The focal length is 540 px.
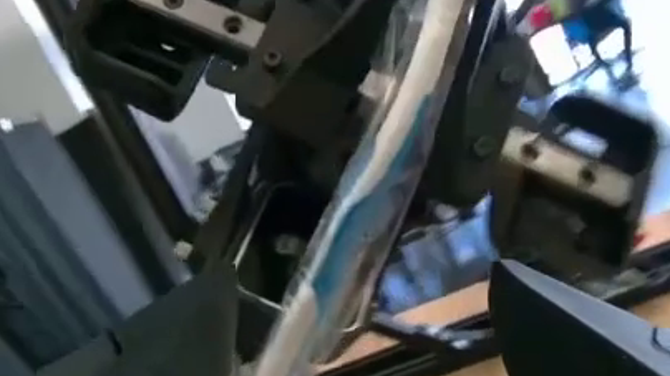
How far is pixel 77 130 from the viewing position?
3.579m

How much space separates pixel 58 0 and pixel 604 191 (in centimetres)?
55.7

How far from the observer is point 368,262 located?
0.398 feet

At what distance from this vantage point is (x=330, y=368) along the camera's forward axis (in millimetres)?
743

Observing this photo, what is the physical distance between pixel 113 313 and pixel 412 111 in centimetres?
338.1

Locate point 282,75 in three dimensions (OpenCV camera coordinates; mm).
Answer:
(-14, -31, 150)

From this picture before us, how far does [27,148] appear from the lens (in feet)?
9.917

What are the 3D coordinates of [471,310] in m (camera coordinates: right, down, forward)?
(0.182, 0.164, 0.722)

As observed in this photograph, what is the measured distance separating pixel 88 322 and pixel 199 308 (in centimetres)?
317.3

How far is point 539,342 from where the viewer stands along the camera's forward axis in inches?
3.40

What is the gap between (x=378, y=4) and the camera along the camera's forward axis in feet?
0.406

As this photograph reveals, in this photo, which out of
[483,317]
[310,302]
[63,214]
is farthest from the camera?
[63,214]

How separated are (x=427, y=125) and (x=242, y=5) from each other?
99mm

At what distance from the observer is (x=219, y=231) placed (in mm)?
175

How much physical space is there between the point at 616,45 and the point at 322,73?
4.359 metres

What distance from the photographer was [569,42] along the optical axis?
391.6 centimetres

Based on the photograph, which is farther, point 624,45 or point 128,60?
point 624,45

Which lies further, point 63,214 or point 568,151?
point 63,214

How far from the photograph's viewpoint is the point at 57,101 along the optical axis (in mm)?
3298

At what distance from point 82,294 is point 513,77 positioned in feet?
10.498

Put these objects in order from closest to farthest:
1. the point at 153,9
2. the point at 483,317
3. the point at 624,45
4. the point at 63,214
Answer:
1. the point at 153,9
2. the point at 483,317
3. the point at 63,214
4. the point at 624,45

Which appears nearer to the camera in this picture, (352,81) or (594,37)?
(352,81)

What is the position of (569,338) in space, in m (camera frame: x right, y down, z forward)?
(0.034, 0.022, 0.078)
